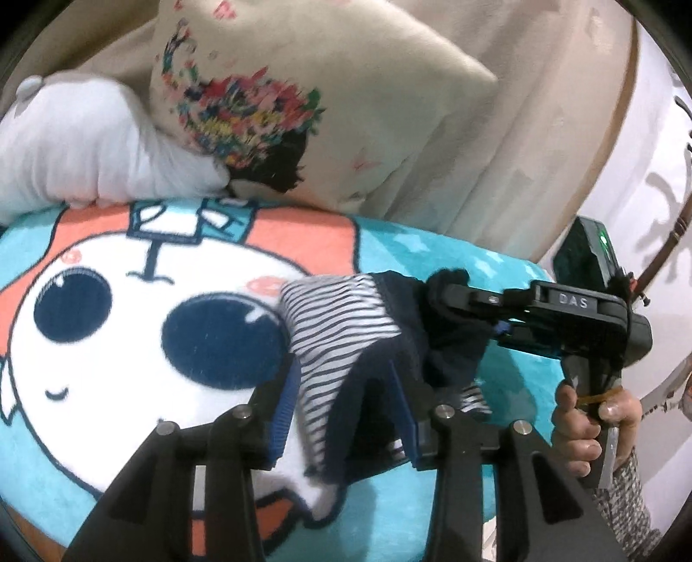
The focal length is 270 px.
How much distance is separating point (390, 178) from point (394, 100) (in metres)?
0.156

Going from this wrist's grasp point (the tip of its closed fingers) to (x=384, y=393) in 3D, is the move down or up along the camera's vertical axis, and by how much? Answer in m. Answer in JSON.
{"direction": "down", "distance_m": 0.026}

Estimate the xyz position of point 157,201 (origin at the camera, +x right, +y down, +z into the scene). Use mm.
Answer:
(-240, -113, 264)

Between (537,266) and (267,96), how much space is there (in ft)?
2.224

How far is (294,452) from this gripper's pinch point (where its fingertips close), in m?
0.080

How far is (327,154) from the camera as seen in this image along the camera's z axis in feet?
0.839

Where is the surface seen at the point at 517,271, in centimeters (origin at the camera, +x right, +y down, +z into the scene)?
(36.3, -3.9, 47.0)

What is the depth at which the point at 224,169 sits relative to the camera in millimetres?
266

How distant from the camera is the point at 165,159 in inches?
9.04

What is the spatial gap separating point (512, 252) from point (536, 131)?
0.303 m

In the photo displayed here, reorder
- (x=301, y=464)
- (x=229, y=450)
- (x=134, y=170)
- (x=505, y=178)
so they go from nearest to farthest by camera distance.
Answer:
1. (x=229, y=450)
2. (x=301, y=464)
3. (x=134, y=170)
4. (x=505, y=178)

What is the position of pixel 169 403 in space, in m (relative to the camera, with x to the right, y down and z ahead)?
(-0.119, 0.077, 0.138)

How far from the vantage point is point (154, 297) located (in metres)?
0.188

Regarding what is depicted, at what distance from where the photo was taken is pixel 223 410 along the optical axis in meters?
0.151

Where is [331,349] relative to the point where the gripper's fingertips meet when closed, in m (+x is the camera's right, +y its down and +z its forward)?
(-0.008, 0.004, 0.036)

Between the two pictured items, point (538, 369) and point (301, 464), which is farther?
point (538, 369)

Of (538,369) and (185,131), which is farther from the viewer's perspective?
(538,369)

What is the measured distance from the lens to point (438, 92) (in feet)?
0.664

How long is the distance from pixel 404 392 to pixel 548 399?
0.303 m

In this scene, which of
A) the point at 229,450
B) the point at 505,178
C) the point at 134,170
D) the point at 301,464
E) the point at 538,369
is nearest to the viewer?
the point at 229,450

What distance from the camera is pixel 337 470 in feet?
0.416

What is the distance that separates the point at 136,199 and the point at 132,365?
0.223 meters

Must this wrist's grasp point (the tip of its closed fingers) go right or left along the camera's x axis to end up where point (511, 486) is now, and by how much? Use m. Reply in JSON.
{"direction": "right", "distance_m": 0.046}

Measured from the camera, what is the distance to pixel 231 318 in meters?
0.202

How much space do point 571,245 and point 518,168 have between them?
27.2 cm

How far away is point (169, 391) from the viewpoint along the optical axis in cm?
14.4

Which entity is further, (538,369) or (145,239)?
(538,369)
